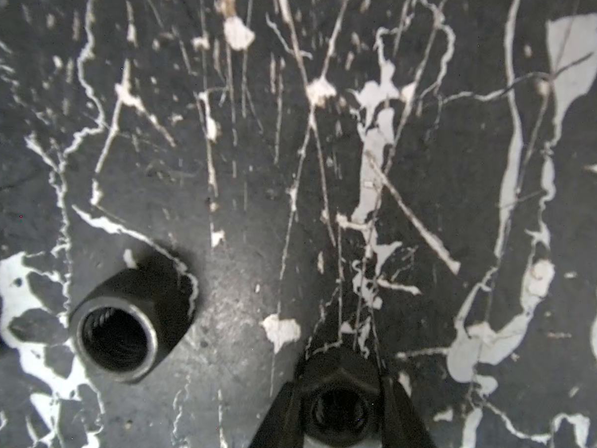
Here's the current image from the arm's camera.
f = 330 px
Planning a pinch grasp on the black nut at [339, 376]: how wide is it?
approximately 2.0 cm
